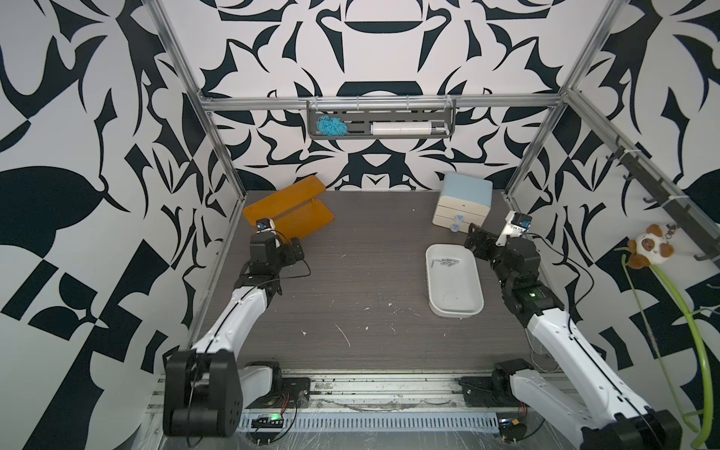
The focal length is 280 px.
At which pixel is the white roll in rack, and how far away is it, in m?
(377, 128), 0.917 m
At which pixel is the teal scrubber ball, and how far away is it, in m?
(327, 124), 0.921 m
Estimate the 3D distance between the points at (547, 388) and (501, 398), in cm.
19.3
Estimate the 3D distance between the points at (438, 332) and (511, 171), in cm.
75.1
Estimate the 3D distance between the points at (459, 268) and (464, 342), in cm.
24.6
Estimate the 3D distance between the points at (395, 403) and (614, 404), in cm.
47.9
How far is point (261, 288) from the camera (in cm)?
59.2
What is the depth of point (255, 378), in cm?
57.9
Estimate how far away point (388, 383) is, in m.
0.771
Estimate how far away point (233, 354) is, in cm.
42.9
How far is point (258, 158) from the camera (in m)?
1.125
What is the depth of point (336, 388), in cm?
76.1
